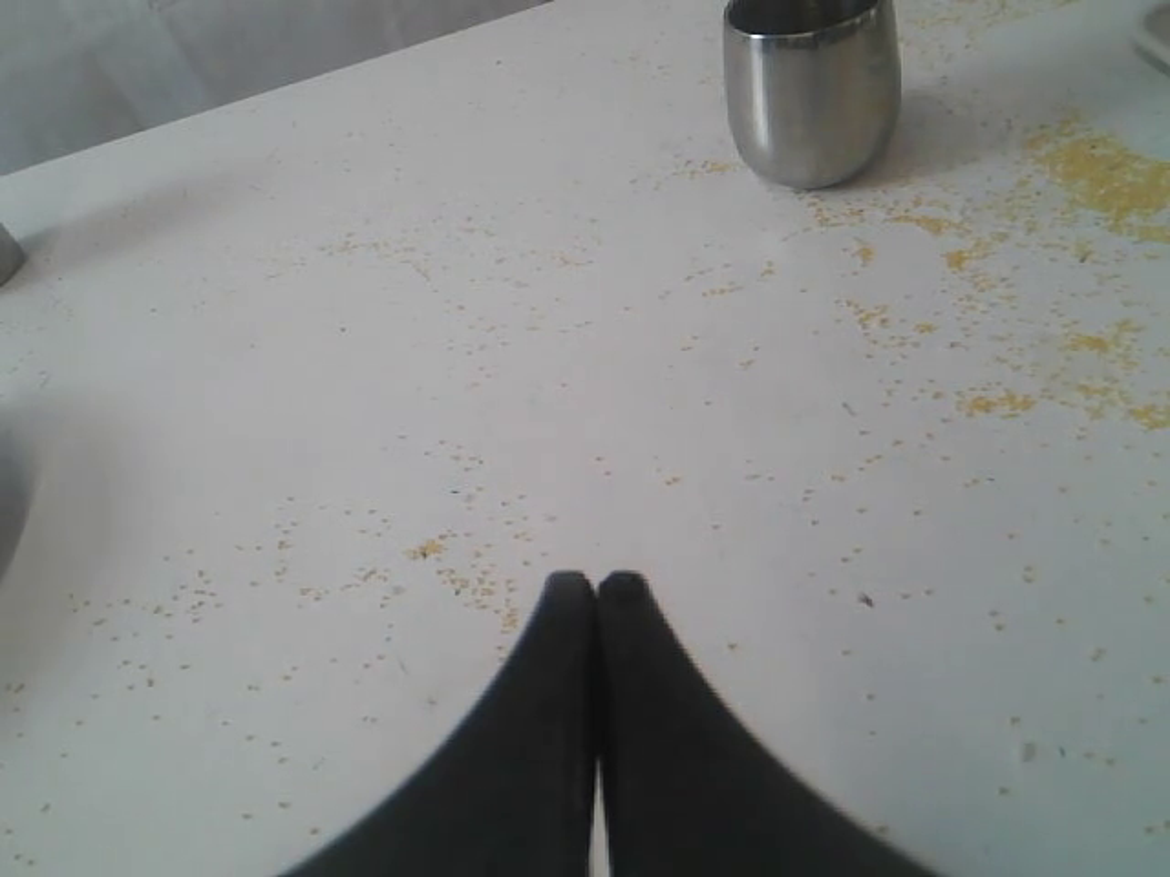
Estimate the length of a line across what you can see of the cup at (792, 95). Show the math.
True size ~ 7.2 cm
Endpoints: (726, 95), (900, 95)
Size in pixels = 900 - 726 = 174 px
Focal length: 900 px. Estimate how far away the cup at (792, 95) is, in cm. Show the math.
Distance from the camera = focal length * true size / size in pixels = 900 * 7.2 / 174 = 37.2 cm
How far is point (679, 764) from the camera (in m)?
0.07
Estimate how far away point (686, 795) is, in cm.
6.9
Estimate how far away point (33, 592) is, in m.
0.34
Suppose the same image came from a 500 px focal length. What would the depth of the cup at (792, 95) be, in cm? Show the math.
Distance from the camera = focal length * true size / size in pixels = 500 * 7.2 / 174 = 20.7 cm
